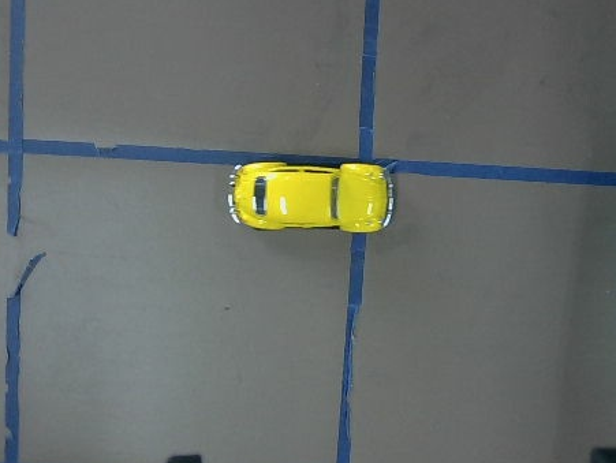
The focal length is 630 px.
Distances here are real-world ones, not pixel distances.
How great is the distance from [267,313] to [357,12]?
225 millimetres

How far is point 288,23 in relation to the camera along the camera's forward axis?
0.44 metres

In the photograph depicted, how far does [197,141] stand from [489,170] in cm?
21.1

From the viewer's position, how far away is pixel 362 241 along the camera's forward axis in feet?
1.51

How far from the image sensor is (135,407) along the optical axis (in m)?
0.48

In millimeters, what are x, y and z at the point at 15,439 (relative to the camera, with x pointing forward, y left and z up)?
(481, 216, -154)

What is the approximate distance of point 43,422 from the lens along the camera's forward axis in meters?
0.48

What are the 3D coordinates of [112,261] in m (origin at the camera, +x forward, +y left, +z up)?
(0.465, 0.140, -0.022)

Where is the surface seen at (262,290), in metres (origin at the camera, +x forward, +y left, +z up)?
(0.465, 0.033, -0.043)

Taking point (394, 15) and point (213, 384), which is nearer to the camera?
point (394, 15)

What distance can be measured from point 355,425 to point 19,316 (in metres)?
0.26

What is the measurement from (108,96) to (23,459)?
275 millimetres

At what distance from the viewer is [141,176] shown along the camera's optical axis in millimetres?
458

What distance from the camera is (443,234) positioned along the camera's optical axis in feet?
1.50

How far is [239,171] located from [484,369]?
0.23 metres

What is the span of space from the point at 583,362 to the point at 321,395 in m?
0.20

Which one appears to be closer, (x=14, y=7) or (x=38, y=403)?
(x=14, y=7)

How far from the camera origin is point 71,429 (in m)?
0.48

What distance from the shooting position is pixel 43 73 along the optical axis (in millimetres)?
452

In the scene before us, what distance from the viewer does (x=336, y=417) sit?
47.3cm
